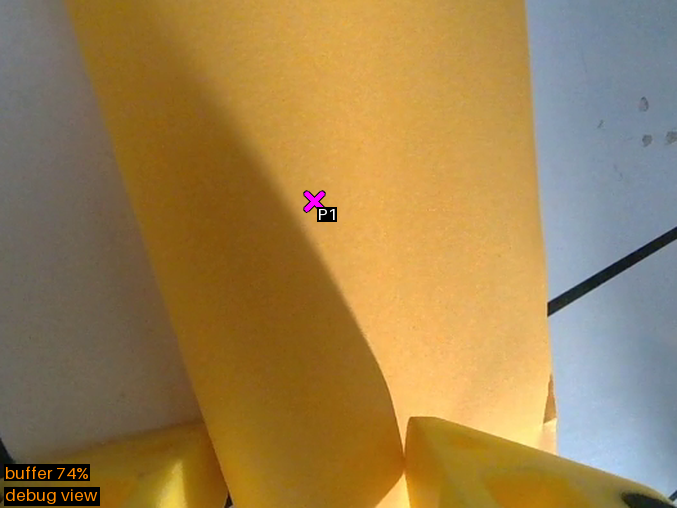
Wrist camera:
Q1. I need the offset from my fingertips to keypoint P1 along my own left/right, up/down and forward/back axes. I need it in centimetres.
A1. right: 0.1, then up: 4.1, then forward: 1.4

